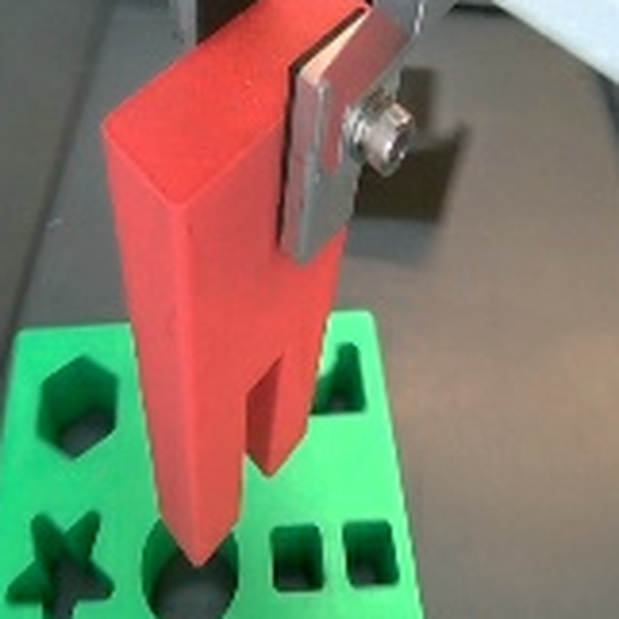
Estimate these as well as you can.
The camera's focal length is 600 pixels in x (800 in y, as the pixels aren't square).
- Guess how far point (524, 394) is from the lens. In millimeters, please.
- The range from the camera to point (524, 394) is 444 millimetres.
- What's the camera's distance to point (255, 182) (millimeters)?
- Point (255, 182) sits 130 millimetres from the camera.
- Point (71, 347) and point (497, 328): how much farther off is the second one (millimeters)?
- The front-to-back separation from point (71, 347) back to point (497, 328) is 101 millimetres.
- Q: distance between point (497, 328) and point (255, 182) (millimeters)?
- Going straight from point (497, 328) to point (255, 182) covers 371 millimetres.
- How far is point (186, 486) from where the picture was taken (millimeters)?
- From the viewpoint of this photo, point (186, 486) is 195 millimetres away.
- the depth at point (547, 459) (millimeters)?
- Along the camera's viewing axis, point (547, 459) is 423 millimetres out.
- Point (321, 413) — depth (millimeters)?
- From where the picture was taken, point (321, 413) is about 408 millimetres away.
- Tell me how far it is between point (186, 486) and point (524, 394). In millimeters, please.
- The estimated distance from point (524, 394) to point (186, 486) is 313 millimetres.
